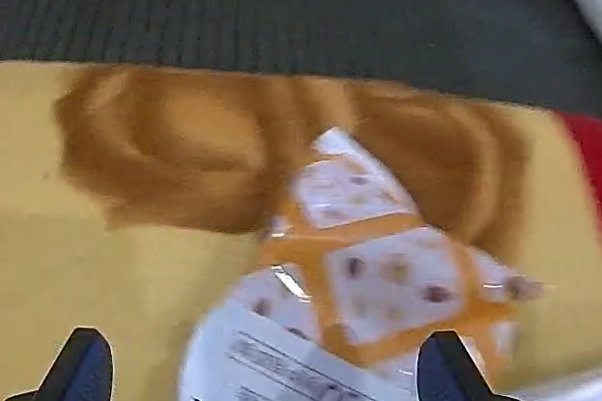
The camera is 169 mm above the work surface.
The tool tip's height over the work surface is 43 mm.
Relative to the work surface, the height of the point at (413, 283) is 35 mm.
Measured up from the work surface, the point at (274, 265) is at 35 mm.
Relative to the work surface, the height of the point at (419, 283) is 35 mm.
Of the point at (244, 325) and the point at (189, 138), the point at (189, 138) is lower.
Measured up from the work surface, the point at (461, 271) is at 36 mm.
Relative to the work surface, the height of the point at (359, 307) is 30 mm.
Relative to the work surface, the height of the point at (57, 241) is 0 mm.
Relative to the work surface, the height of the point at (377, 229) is 37 mm.
